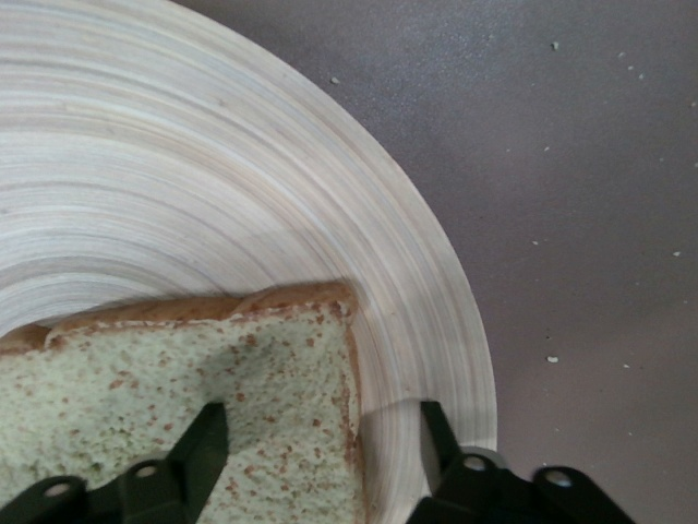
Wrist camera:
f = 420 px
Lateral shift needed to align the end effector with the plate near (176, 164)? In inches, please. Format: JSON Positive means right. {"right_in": -1.7}
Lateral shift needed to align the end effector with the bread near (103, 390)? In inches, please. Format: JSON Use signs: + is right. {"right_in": -2.9}
